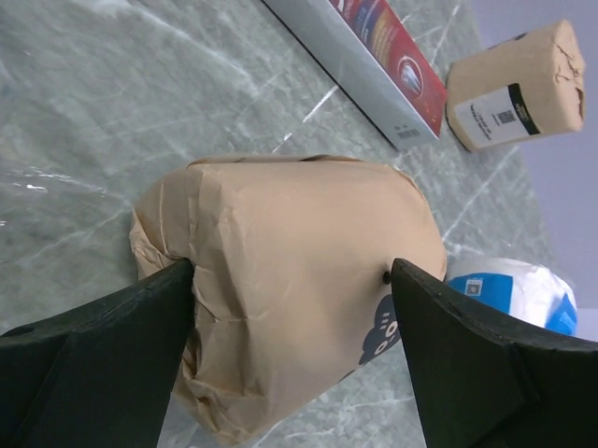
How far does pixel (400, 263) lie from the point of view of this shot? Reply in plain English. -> 135 mm.
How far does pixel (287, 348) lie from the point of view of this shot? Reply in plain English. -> 118 mm.
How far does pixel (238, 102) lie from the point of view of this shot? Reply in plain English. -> 227 mm.
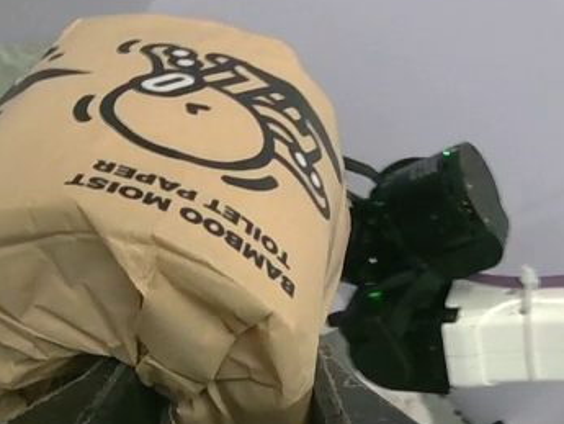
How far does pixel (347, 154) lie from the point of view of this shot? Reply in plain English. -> 800 mm.
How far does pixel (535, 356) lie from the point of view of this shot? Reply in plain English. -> 374 mm.
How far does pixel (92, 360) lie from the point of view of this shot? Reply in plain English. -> 113 mm.
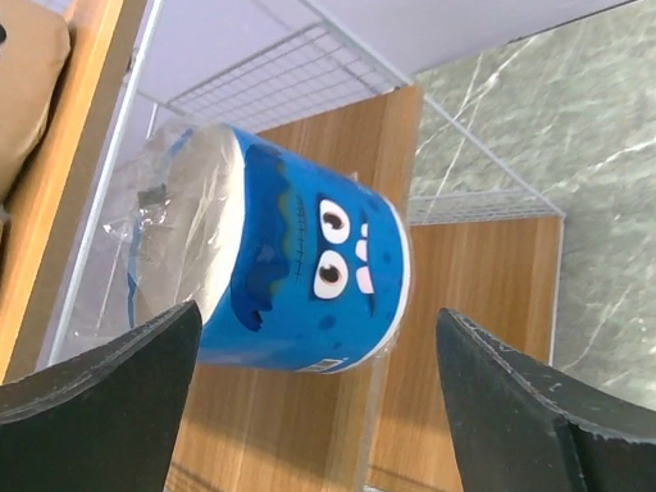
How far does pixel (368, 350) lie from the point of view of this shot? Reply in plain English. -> 254 mm.
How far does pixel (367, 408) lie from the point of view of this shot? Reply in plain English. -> 266 mm.
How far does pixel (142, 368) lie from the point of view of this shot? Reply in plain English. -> 107 mm.
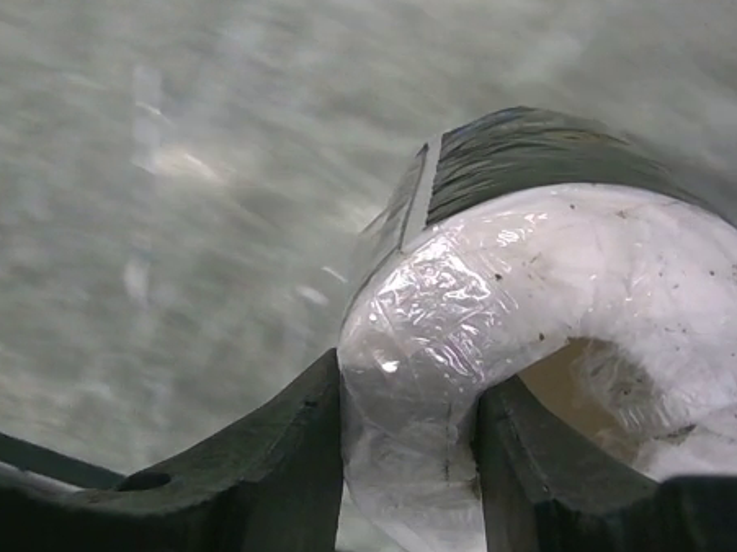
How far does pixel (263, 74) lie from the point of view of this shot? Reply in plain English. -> 262 mm.
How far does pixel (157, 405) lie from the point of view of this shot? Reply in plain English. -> 332 mm.
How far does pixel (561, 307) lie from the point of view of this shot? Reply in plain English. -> 123 mm.
